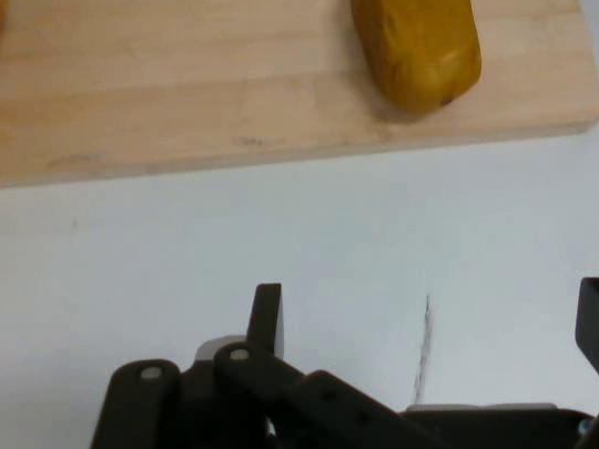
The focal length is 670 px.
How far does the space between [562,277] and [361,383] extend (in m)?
0.121

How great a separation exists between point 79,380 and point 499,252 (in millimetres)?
224

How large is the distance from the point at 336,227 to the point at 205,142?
8.4 centimetres

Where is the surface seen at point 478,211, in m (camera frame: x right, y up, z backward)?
(0.098, 0.007, -0.363)

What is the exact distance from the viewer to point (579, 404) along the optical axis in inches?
13.18

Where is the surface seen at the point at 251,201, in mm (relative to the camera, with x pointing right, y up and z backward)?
(-26, 13, -362)

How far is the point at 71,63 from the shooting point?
0.373 meters

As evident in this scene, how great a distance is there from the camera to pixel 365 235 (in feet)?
1.173

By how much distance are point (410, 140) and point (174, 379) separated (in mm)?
263

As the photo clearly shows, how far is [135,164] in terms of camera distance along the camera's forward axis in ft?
1.178

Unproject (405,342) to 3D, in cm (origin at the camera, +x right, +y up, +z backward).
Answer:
(5.4, -6.0, -34.2)

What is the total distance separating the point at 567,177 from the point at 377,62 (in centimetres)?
12.5

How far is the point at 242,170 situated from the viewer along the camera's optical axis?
1.206 feet

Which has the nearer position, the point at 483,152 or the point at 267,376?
the point at 267,376

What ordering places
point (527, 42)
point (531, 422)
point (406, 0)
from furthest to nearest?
point (527, 42), point (406, 0), point (531, 422)

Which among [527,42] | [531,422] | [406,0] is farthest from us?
[527,42]

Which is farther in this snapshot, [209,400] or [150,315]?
[150,315]

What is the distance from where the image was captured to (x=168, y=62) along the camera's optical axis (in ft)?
1.230

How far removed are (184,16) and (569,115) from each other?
0.222m

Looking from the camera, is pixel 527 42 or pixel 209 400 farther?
pixel 527 42

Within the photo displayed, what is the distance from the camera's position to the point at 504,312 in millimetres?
347

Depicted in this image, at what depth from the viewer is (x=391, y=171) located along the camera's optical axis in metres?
0.370

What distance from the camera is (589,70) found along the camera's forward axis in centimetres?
37.8
